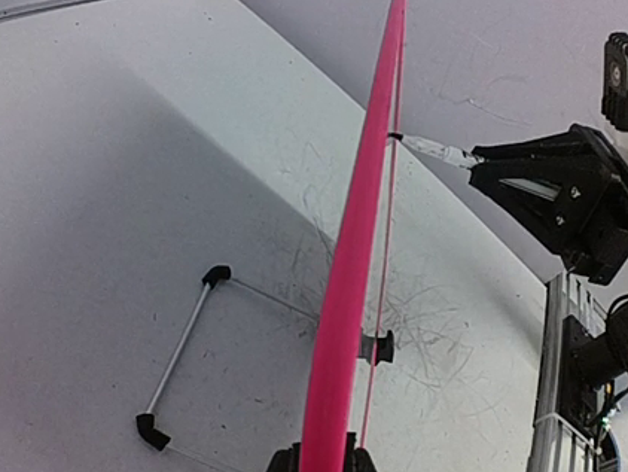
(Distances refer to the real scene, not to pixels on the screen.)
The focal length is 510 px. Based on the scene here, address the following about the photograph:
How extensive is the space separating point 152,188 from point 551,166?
1.011ft

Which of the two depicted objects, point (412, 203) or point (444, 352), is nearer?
point (444, 352)

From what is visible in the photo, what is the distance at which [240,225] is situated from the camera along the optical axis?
445 millimetres

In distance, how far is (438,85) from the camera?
0.70 m

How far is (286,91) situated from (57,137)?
32.4 centimetres

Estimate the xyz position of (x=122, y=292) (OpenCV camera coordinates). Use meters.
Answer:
(-0.135, 0.041, 0.341)

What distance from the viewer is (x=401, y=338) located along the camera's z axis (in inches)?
18.71

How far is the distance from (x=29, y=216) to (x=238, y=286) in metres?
0.17

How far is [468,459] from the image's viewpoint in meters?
0.43

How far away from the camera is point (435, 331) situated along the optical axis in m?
0.51

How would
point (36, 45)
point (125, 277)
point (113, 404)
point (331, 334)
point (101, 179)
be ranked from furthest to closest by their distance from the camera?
point (36, 45), point (101, 179), point (125, 277), point (113, 404), point (331, 334)

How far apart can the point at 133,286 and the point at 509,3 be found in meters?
0.59

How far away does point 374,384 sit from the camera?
16.57 inches

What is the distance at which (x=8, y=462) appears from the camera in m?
0.23

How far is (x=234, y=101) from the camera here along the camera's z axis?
0.55 m

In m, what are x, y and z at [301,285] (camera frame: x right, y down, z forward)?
(-0.011, 0.043, 0.445)

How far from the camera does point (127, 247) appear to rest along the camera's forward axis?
36.4cm

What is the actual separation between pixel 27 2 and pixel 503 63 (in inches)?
24.26

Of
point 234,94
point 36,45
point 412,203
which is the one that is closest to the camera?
point 36,45

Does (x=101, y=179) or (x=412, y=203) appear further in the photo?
(x=412, y=203)

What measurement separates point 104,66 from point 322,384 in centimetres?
48.8

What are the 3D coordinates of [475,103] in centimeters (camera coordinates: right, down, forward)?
(23.2, -18.9, 68.6)

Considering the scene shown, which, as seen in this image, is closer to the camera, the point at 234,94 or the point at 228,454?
the point at 228,454
